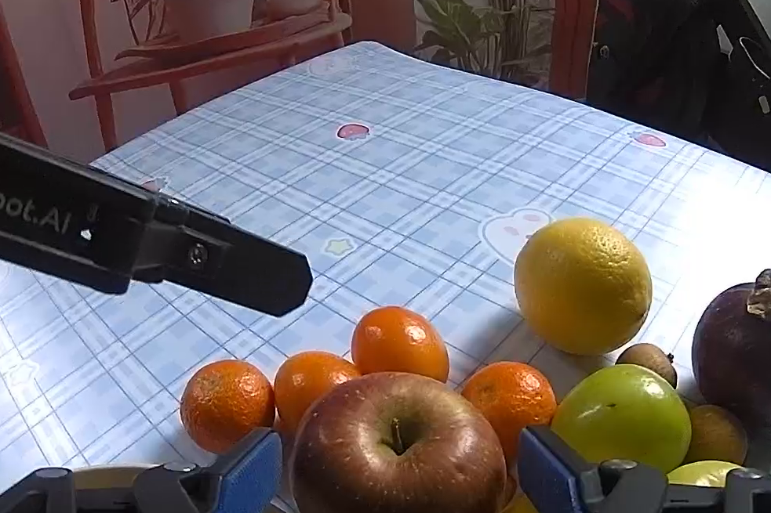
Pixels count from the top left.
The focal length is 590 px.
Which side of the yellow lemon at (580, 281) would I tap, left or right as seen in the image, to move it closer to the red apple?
Right
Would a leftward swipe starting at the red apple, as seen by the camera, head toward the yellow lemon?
No
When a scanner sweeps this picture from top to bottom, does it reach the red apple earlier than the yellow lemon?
No
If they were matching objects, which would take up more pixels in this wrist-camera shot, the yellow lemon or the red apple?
The red apple
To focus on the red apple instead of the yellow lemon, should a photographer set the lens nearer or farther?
Nearer
